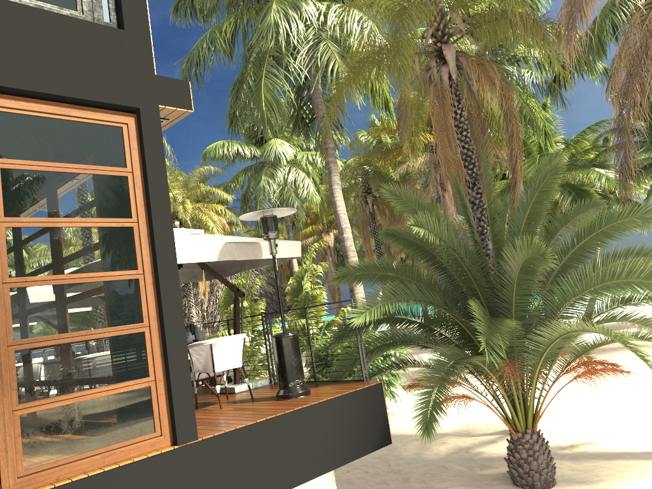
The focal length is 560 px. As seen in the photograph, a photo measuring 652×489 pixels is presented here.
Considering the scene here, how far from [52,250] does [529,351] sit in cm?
577

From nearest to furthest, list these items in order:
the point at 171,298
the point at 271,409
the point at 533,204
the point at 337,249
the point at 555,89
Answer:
the point at 171,298 < the point at 271,409 < the point at 533,204 < the point at 555,89 < the point at 337,249

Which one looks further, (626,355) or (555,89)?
(555,89)

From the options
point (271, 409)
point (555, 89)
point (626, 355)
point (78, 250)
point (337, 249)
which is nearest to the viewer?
point (78, 250)

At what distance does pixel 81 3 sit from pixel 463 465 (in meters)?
8.06

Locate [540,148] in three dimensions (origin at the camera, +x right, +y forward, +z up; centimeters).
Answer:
(1076, 2836, 430)

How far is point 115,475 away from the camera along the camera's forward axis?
14.0 feet

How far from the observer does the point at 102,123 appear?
4.85 m

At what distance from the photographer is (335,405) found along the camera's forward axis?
600 centimetres

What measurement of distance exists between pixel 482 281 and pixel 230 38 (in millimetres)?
10671

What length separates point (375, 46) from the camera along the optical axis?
1085cm

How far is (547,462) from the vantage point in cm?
764

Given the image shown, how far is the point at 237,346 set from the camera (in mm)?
6614

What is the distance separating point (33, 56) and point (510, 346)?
20.3 ft

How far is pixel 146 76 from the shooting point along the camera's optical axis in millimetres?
5156

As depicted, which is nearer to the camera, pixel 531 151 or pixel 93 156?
pixel 93 156

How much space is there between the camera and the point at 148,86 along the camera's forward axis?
5.14 m

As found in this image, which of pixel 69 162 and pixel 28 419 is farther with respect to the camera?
pixel 69 162

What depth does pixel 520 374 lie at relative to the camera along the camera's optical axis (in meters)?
7.92

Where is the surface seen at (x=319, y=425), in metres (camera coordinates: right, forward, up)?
(-0.06, 5.79, -1.97)

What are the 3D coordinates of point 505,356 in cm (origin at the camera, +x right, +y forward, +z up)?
(237, 744, -162)

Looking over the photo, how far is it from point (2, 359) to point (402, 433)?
346 inches

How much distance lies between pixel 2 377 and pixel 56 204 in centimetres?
135
